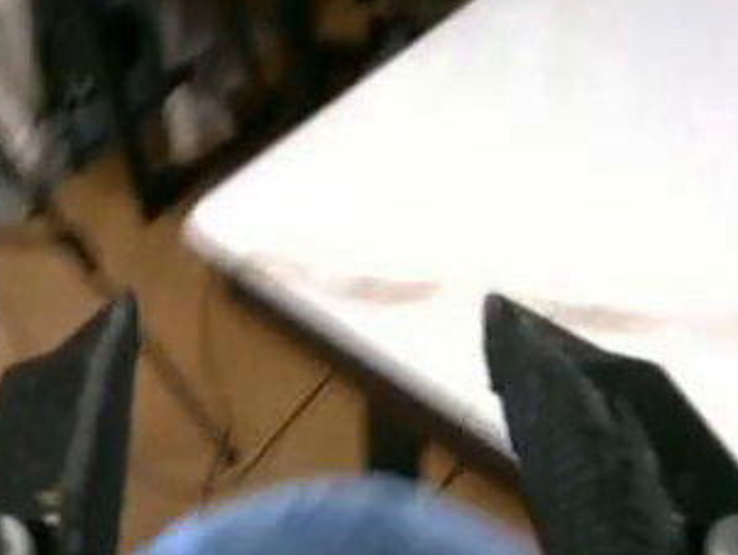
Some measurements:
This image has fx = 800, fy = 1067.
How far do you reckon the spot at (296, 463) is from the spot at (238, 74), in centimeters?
107.9 centimeters
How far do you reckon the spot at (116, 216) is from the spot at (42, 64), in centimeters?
53.4 centimeters
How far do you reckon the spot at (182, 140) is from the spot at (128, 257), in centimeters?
29.1 centimeters
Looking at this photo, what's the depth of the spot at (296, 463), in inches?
59.7 inches
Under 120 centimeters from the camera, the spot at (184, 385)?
No
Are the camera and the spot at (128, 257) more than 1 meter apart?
Yes
